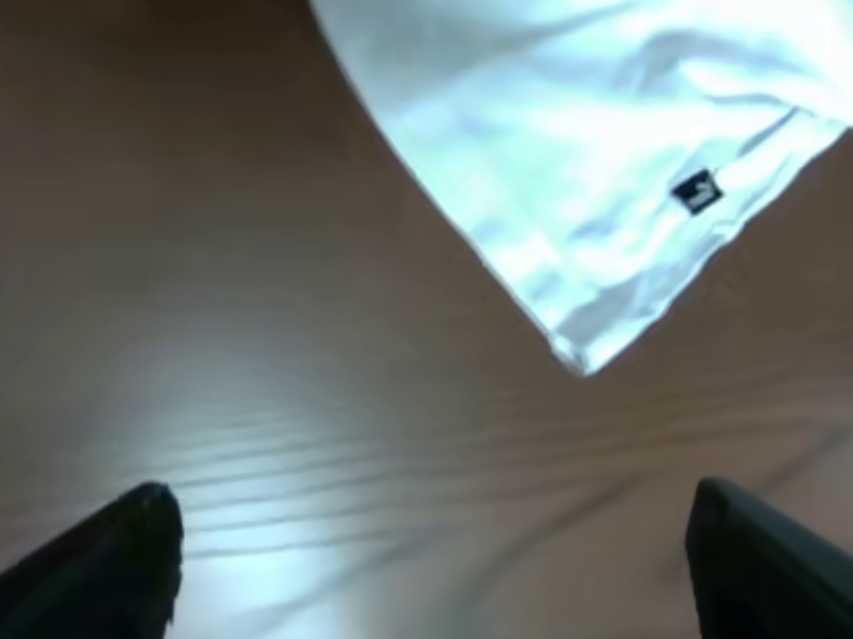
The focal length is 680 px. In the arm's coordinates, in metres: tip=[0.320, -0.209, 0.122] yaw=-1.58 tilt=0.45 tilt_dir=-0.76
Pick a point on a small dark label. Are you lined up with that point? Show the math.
Small dark label: at (698, 193)
Going straight down, the gripper lands at: (293, 329)
Gap right in the picture ≈ 0.150 m
Gap up in the picture ≈ 0.044 m
Picture right, in the arm's axes = (cos(yaw), sin(yaw)) = (cos(-1.58), sin(-1.58)) = (-0.009, -1.000)
Picture up, in the arm's axes = (-sin(yaw), cos(yaw)) = (1.000, -0.009)
Move = gap right · picture right + gap up · picture up = 0.150 · (-0.009, -1.000) + 0.044 · (1.000, -0.009) = (0.043, -0.150) m
New position = tip + move = (0.320, -0.209) + (0.043, -0.150) = (0.363, -0.359) m
Distance to move = √(0.043² + (-0.150)²) = 0.156 m
Lined up (within 0.02 m)? 0.156 ≥ 0.02, so no
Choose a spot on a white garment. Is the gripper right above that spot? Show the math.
White garment: at (597, 48)
Going straight down, the gripper lands at: (293, 329)
Gap right in the picture ≈ 0.104 m
Gap up in the picture ≈ 0.094 m
Picture right, in the arm's axes = (cos(yaw), sin(yaw)) = (cos(-1.58), sin(-1.58)) = (-0.009, -1.000)
Picture up, in the arm's axes = (-sin(yaw), cos(yaw)) = (1.000, -0.009)
Move = gap right · picture right + gap up · picture up = 0.104 · (-0.009, -1.000) + 0.094 · (1.000, -0.009) = (0.093, -0.105) m
New position = tip + move = (0.320, -0.209) + (0.093, -0.105) = (0.413, -0.314) m
Distance to move = √(0.093² + (-0.105)²) = 0.140 m
Lined up (within 0.02 m)? 0.140 ≥ 0.02, so no
